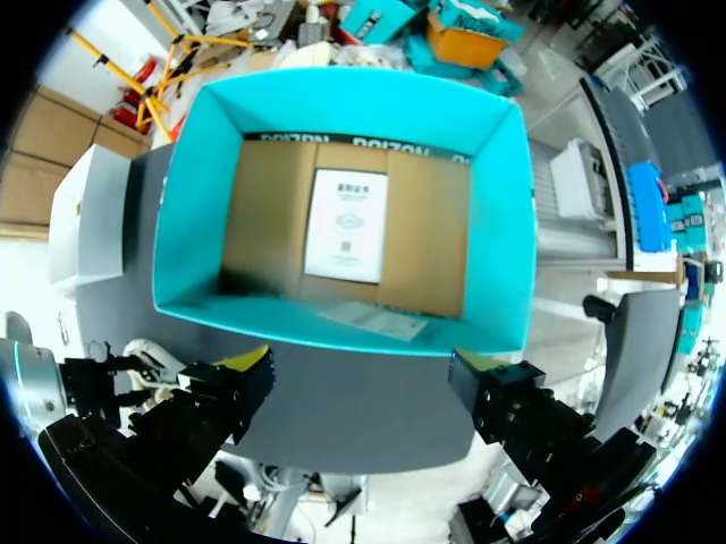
<question>Please report the distance between the lens and the spot at x=498, y=252. [m] Reply in plain English.</question>
<answer>I'd estimate 0.260 meters.</answer>
<question>depth of the shoebox at x=342, y=329
[m] Reply in plain English.</question>
<answer>Its depth is about 0.228 meters.</answer>
<question>How far does the camera sit from the spot at x=435, y=404? [m] Reply in plain English.</question>
<answer>0.353 meters, roughly.</answer>
<question>How much distance separates the camera from the spot at x=554, y=181? [m] Reply in plain English.</question>
<answer>Its depth is about 0.406 meters.</answer>
